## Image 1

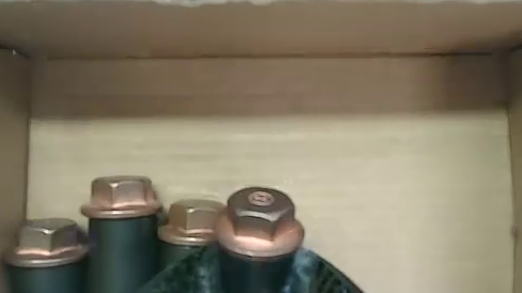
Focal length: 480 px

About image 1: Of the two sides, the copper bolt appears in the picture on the left.
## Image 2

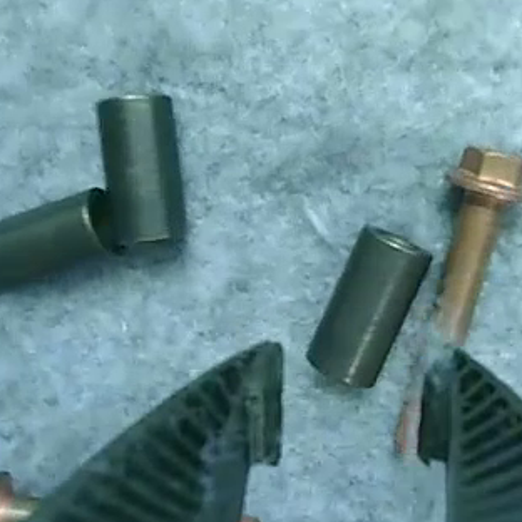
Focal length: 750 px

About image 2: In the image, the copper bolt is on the right.
